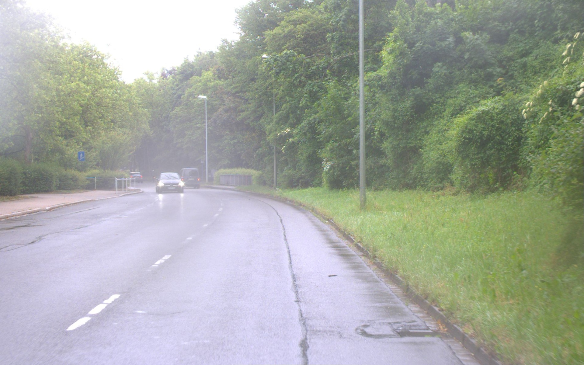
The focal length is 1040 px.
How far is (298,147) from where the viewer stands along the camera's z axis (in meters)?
66.5

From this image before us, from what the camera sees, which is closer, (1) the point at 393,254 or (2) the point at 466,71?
(1) the point at 393,254

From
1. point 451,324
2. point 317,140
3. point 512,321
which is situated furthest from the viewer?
point 317,140

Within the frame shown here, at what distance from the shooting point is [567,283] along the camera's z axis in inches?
404

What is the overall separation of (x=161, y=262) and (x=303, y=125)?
4624 cm

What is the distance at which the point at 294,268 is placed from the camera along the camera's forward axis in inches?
651

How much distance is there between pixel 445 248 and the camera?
591 inches

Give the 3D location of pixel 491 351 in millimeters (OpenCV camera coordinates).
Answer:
(1590, 1352, 8202)

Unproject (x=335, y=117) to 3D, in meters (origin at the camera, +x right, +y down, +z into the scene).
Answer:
(2.54, -3.38, 57.84)

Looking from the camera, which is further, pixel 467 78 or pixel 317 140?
pixel 317 140

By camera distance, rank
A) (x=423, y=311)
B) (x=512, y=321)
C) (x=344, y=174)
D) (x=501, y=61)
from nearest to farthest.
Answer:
1. (x=512, y=321)
2. (x=423, y=311)
3. (x=501, y=61)
4. (x=344, y=174)

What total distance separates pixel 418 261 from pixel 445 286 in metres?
2.56

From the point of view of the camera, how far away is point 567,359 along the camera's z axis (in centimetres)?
657

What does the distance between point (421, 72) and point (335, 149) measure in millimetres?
10776

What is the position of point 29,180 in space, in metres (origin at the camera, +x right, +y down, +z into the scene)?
(-14.62, 0.10, 58.48)

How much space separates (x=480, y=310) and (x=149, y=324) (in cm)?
328

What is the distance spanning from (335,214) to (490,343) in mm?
23284

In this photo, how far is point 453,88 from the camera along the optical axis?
3987cm

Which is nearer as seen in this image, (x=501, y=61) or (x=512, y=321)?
(x=512, y=321)

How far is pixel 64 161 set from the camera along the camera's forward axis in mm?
71526

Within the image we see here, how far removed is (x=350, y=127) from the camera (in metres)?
49.7

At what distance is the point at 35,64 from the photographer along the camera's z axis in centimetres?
4323

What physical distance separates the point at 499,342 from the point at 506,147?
68.2 feet
